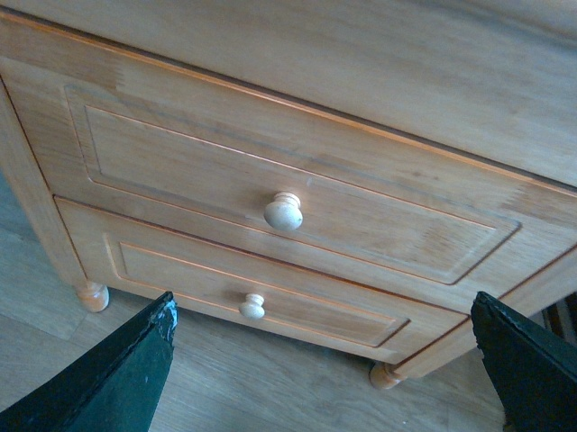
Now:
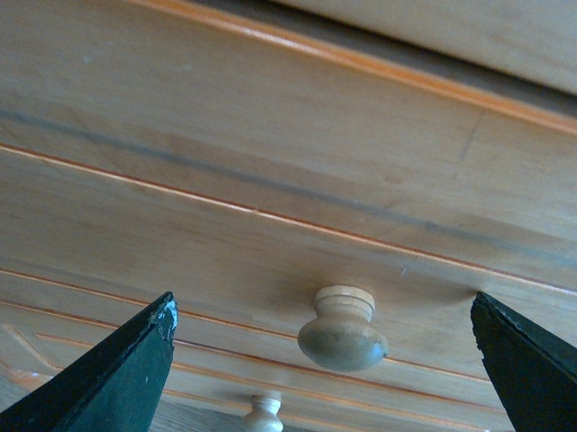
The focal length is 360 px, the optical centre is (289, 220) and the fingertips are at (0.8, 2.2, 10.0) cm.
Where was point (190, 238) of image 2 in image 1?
[219, 167]
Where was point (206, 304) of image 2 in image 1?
[222, 208]
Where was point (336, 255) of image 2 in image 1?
[279, 174]
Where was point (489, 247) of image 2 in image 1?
[337, 170]
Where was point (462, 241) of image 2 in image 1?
[326, 167]
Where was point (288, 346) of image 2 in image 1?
[265, 239]
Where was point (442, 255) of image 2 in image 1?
[321, 173]
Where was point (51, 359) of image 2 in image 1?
[120, 269]
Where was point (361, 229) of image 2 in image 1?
[287, 162]
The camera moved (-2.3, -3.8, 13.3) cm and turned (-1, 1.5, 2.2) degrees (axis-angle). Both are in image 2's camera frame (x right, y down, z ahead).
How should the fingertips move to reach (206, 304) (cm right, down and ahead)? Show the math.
Same point in image 1: (222, 208)
Lens distortion: small
With the camera's turn undone = (222, 208) rotated by (1, -1.5, -2.2) degrees = (212, 204)
Shift in y = 204 - 304 = -100 px
Pixels from centre = 204 - 220 = -16 px
Depth = (focal length * move down - pixels from centre * move ahead) / shift = (360 * (-3.8) - (-16) * 13.3) / (-100) = (-1368 - (-212.8)) / (-100) = -1155.2 / (-100) = 11.6 cm
Right of the camera = (x - centre x) * depth / focal length = (206 - 289) * 11.6 / 360 = -2.7 cm
Down from the camera = (y - centre y) * depth / focal length = (304 - 220) * 11.6 / 360 = 2.7 cm
From the fingertips = (right, down, depth) - fingertips = (-2.7, 2.7, 11.6) - (0.8, 2.2, 10.0) = (-3.5, 0.5, 1.6) cm
Would closing now pinch that exact spot? maybe
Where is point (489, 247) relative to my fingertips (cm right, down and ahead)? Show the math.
Same point in image 1: (337, 170)
Lens distortion: small
With the camera's turn undone = (337, 170) rotated by (1, -1.5, -2.2) degrees = (325, 162)
Shift in x = 325 - 489 = -164 px
Pixels from centre = 325 - 289 = 36 px
Depth = (focal length * move right - pixels from centre * move ahead) / shift = (360 * (-2.3) - 36 * 13.3) / (-164) = (-828 - 478.8) / (-164) = -1306.8 / (-164) = 8.0 cm
Right of the camera = (x - centre x) * depth / focal length = (489 - 289) * 8.0 / 360 = 4.4 cm
Down from the camera = (y - centre y) * depth / focal length = (247 - 220) * 8.0 / 360 = 0.6 cm
From the fingertips = (right, down, depth) - fingertips = (4.4, 0.6, 8.0) - (0.8, 2.2, 10.0) = (3.6, -1.6, -2.0) cm
Would closing now pinch that exact spot? no
